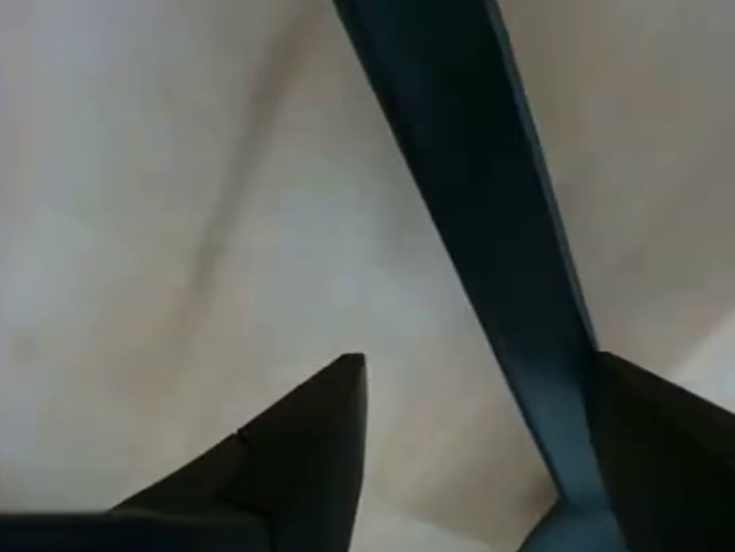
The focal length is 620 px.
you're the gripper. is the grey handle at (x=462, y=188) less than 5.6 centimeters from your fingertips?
Yes
